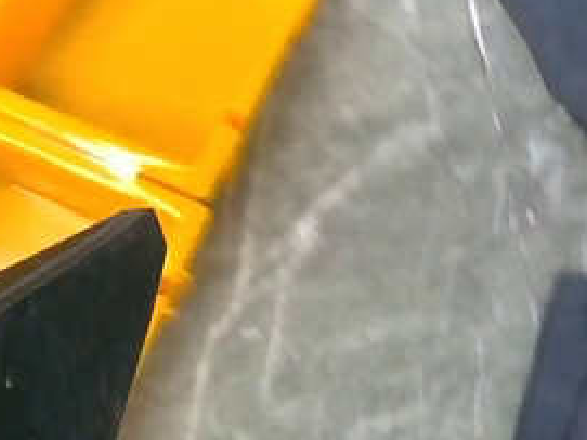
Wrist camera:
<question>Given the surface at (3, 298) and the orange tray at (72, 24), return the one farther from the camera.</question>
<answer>orange tray at (72, 24)</answer>
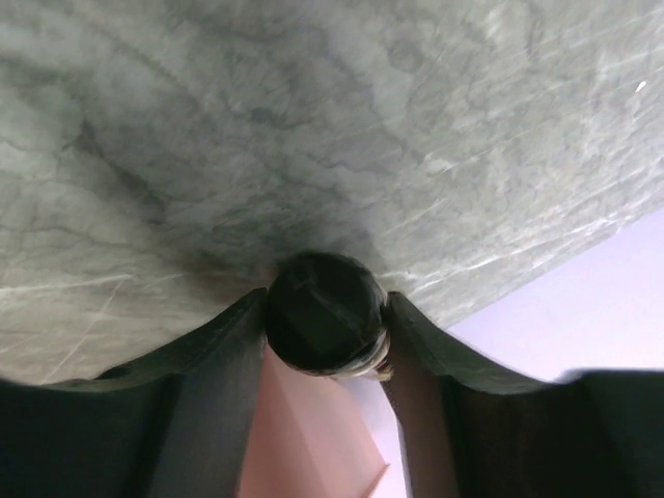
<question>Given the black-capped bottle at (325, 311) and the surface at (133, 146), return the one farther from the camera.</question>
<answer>black-capped bottle at (325, 311)</answer>
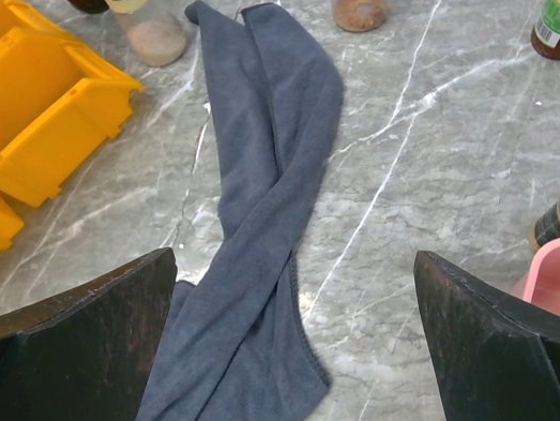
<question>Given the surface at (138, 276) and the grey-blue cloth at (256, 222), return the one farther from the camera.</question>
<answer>grey-blue cloth at (256, 222)</answer>
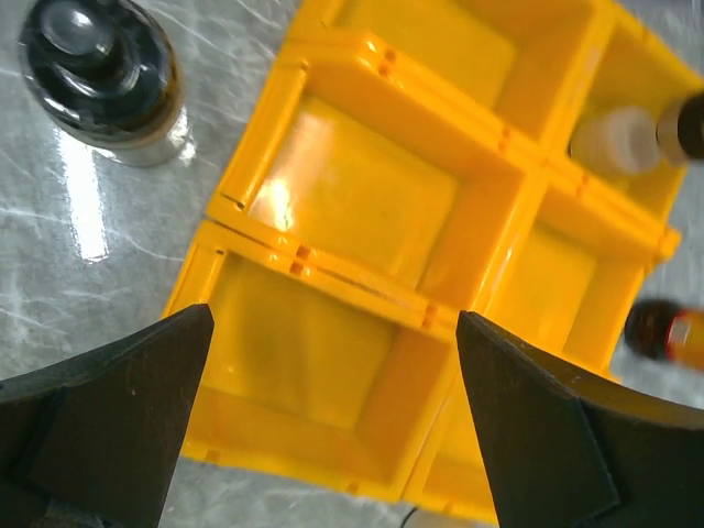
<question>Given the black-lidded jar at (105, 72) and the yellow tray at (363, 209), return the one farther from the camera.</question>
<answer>yellow tray</answer>
